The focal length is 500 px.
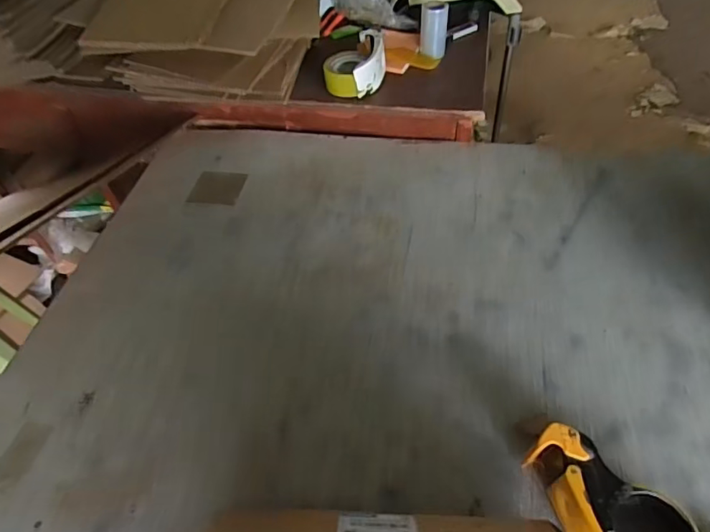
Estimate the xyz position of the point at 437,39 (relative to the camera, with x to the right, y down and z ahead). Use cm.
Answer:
(16.7, -45.8, 101.3)

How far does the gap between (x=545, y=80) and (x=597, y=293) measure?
1.996 m

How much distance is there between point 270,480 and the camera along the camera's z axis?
0.578 meters

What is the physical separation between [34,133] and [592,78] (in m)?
2.239

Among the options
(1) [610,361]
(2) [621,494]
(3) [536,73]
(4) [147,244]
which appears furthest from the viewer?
(3) [536,73]

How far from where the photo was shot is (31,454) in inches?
23.68

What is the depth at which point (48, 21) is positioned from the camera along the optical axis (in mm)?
942

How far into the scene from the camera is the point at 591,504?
481mm

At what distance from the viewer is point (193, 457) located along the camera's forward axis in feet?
1.959

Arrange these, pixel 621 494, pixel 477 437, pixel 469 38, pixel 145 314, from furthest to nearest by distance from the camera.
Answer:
pixel 469 38
pixel 145 314
pixel 477 437
pixel 621 494

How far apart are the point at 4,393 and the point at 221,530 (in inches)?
15.37

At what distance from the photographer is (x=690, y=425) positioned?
591 mm

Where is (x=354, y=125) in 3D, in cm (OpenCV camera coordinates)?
(-0.1, -27.7, 99.2)

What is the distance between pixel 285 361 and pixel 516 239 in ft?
1.344

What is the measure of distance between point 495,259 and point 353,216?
0.802ft

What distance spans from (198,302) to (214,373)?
12.7 cm

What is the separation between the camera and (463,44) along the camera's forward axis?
1.067 m

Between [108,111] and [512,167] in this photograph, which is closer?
[512,167]

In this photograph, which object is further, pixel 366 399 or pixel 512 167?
pixel 512 167

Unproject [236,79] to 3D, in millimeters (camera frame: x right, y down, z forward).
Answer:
(-221, -348, 937)

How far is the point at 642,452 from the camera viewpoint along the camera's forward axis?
57.2cm

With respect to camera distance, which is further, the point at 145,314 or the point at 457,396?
the point at 145,314

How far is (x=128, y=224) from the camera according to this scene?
2.759ft
